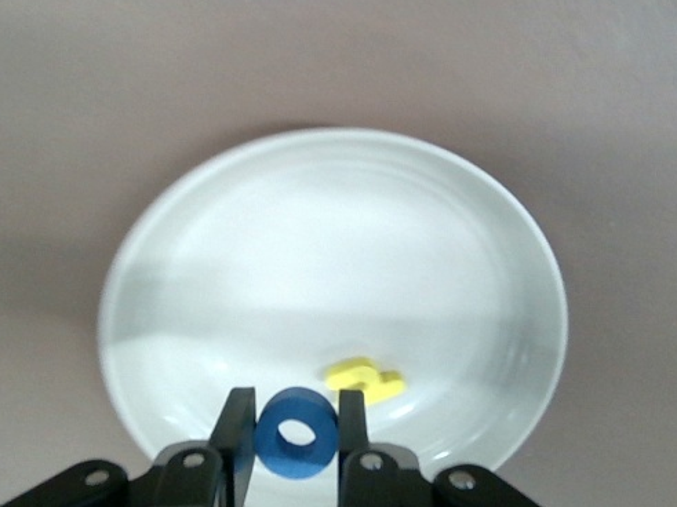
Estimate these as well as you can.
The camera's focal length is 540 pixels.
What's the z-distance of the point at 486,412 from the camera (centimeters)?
26 cm

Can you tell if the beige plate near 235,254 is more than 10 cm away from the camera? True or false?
true

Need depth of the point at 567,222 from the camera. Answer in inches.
9 in

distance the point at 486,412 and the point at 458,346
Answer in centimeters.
4 cm

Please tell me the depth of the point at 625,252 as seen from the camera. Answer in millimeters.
246 mm

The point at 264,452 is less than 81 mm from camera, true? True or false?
false

